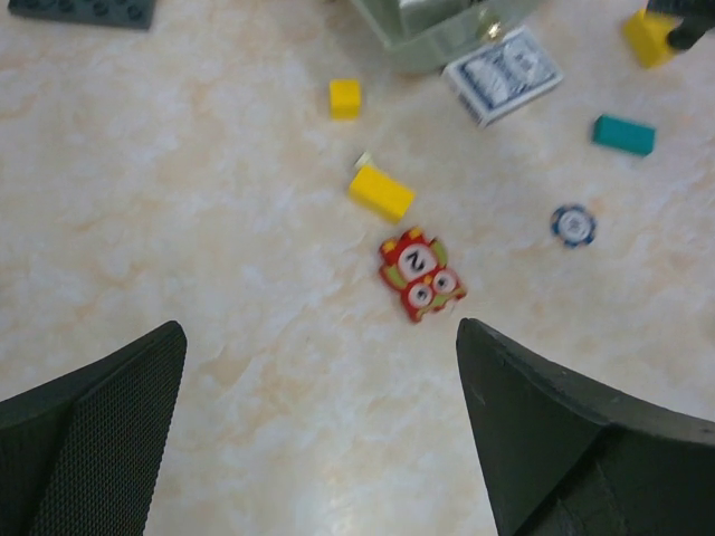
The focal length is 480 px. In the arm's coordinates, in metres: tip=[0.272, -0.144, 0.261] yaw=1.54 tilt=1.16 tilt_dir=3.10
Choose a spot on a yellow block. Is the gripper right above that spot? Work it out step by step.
Yellow block: pixel (380, 194)
Where the gripper would land: (308, 382)
Error right in the picture ≈ 0.056 m
Error up in the picture ≈ 0.149 m
Picture right, in the arm's axes = (cos(yaw), sin(yaw)) = (cos(1.54), sin(1.54)) = (0.031, 1.000)
Picture up, in the arm's axes = (-sin(yaw), cos(yaw)) = (-1.000, 0.031)
Move = error right × picture right + error up × picture up = 0.056 × (0.031, 1.000) + 0.149 × (-1.000, 0.031) = (-0.147, 0.061) m
Goal = tip + move = (0.272, -0.144) + (-0.147, 0.061) = (0.125, -0.083) m
Distance to move = √((-0.147)² + 0.061²) = 0.159 m
Lined up (within 0.02 m)? 0.159 ≥ 0.02, so no
